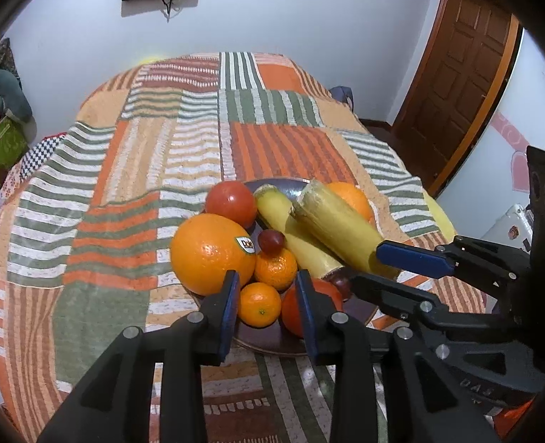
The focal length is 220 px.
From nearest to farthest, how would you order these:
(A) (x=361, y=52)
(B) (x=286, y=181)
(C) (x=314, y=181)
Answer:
(C) (x=314, y=181) < (B) (x=286, y=181) < (A) (x=361, y=52)

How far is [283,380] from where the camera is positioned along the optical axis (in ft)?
0.441

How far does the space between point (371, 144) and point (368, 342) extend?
1.382 ft

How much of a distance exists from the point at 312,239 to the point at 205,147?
211mm

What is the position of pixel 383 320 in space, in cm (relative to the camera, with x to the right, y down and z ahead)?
(10.7, 9.6, 17.5)

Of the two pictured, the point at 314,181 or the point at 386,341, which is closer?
the point at 386,341

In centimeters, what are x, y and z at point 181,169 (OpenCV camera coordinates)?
(-11.8, -6.7, 26.0)

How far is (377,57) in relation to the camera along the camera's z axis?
124.4 centimetres

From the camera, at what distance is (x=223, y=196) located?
19.0cm

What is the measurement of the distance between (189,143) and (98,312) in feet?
0.849

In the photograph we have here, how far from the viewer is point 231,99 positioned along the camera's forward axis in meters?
0.401

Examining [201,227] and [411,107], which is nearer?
[201,227]

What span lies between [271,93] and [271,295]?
0.433 metres

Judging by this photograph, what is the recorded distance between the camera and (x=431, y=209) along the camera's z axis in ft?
1.117

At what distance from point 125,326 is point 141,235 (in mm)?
95

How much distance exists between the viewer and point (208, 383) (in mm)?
124

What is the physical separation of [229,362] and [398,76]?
231.2cm

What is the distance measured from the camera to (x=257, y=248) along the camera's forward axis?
21.0cm

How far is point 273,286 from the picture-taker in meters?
0.168

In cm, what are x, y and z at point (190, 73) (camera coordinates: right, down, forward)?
(-19.6, -35.8, 41.1)

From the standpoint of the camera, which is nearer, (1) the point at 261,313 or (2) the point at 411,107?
(1) the point at 261,313

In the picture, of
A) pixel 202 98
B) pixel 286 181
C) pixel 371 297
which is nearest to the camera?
pixel 371 297

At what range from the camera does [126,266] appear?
178 mm
